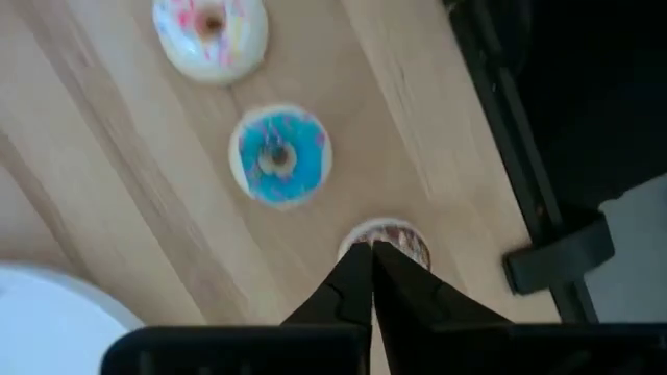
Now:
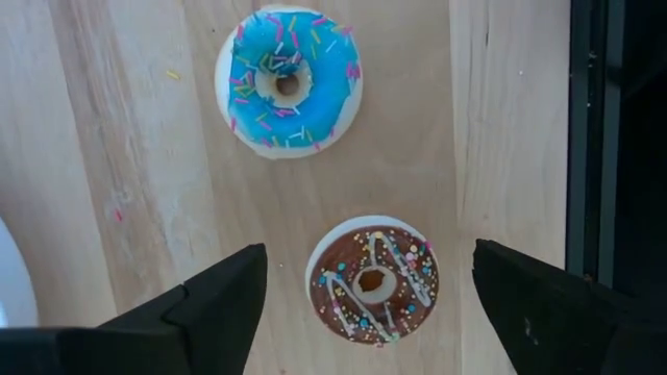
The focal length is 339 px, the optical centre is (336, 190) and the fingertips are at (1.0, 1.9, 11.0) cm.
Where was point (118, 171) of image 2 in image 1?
[190, 252]
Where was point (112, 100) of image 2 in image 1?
[170, 211]
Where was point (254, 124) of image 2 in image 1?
[270, 193]
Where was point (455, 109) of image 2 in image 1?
[399, 129]
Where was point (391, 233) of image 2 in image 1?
[384, 229]
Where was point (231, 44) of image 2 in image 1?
[237, 149]
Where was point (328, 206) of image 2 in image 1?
[336, 224]
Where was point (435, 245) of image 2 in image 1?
[419, 225]
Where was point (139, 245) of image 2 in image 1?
[220, 295]
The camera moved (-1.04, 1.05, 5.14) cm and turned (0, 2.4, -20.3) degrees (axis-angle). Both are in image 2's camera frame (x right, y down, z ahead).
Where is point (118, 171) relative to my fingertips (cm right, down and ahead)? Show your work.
In image 1: (190, 252)
Lens distortion: small
Corrected for the turn = (190, 252) rotated by (0, -2.4, 20.3) degrees = (160, 195)
Parallax in x = 160 − 118 = 42 px
Pixels from centre = 160 − 336 = -176 px
Depth = (focal length × move right − pixels from centre × move ahead) / parallax = (339 × (-1.04) − (-176) × 5.14) / 42 = (-352.56 − (-904.64)) / 42 = 552.08 / 42 = 13.1 cm
Right of the camera = (x − centre x) × depth / focal length = (118 − 336) × 13.1 / 339 = -8.4 cm
Down from the camera = (y − centre y) × depth / focal length = (171 − 190) × 13.1 / 339 = -0.7 cm
From the fingertips = (right, down, depth) − fingertips = (-8.4, -0.7, 13.1) − (1.0, 1.9, 11.0) = (-9.4, -2.6, 2.1) cm
Between the fingers? no
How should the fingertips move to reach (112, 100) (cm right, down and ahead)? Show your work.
In image 1: (170, 211)
Lens distortion: small
Corrected for the turn = (170, 211) rotated by (0, -2.4, 20.3) degrees = (155, 149)
Parallax in y = 149 − 100 = 49 px
Pixels from centre = 149 − 190 = -41 px
Depth = (focal length × move down − pixels from centre × move ahead) / parallax = (339 × 1.05 − (-41) × 5.14) / 49 = (355.95 − (-210.74)) / 49 = 566.69 / 49 = 11.6 cm
Right of the camera = (x − centre x) × depth / focal length = (112 − 336) × 11.6 / 339 = -7.7 cm
Down from the camera = (y − centre y) × depth / focal length = (100 − 190) × 11.6 / 339 = -3.1 cm
From the fingertips = (right, down, depth) − fingertips = (-7.7, -3.1, 11.6) − (1.0, 1.9, 11.0) = (-8.7, -5.0, 0.6) cm
Between the fingers? no
